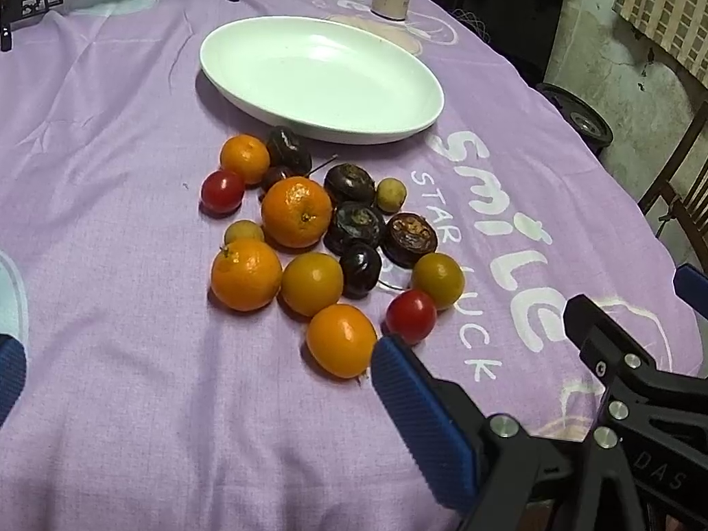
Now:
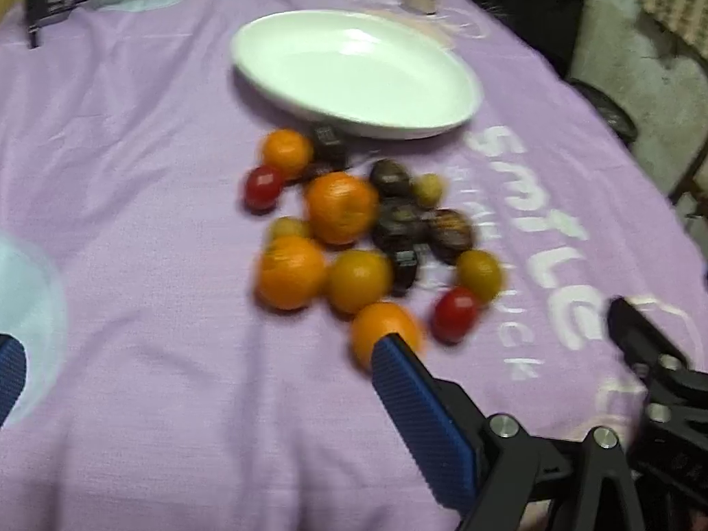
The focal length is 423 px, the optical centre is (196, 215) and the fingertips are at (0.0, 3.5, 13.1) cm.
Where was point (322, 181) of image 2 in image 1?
[281, 185]
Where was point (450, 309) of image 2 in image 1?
[407, 311]
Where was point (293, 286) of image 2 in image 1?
[249, 288]
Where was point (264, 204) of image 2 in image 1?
[224, 208]
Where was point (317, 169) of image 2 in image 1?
[278, 173]
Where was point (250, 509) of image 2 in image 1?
[207, 505]
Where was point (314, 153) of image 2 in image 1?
[274, 157]
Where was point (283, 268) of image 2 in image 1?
[240, 271]
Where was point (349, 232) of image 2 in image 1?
[307, 236]
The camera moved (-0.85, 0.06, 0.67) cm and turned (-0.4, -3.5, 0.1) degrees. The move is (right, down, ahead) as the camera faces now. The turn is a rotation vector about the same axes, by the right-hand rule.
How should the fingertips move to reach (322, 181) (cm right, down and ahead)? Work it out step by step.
Same point in image 1: (281, 185)
Lens distortion: too large to triangulate
Depth by eye ≈ 25.2 cm
Right of the camera ≈ 7.8 cm
Down from the camera ≈ -2.1 cm
From the fingertips = (right, down, depth) − fingertips = (7.8, -2.1, 25.2) − (0.0, 3.5, 13.1) = (7.8, -5.6, 12.1) cm
If I closed now, would that point be between the fingertips? no
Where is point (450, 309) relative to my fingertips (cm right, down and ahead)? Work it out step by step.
Same point in image 1: (407, 311)
Lens distortion: too large to triangulate
Depth by eye ≈ 19.6 cm
Right of the camera ≈ 13.9 cm
Down from the camera ≈ 5.1 cm
From the fingertips = (right, down, depth) − fingertips = (13.9, 5.1, 19.6) − (0.0, 3.5, 13.1) = (13.9, 1.6, 6.5) cm
If I closed now, would that point be between the fingertips? no
